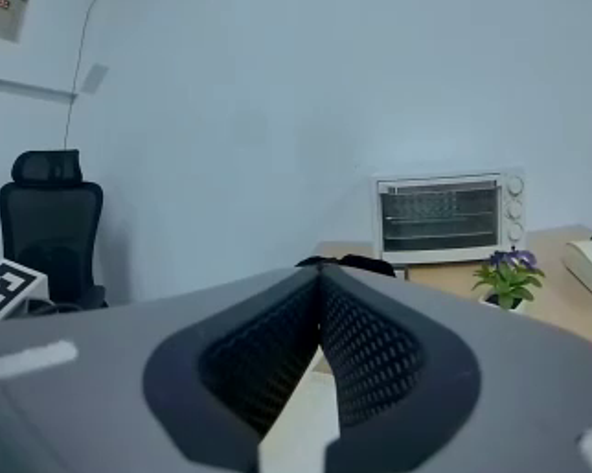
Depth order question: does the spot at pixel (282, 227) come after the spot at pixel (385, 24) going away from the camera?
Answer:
yes
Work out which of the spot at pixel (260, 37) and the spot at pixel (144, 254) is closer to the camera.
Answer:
spot at pixel (260, 37)
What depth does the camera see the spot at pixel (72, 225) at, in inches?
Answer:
42.6
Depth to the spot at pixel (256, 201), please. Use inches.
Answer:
43.7
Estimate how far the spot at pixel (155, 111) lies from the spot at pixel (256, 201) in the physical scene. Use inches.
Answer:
26.4
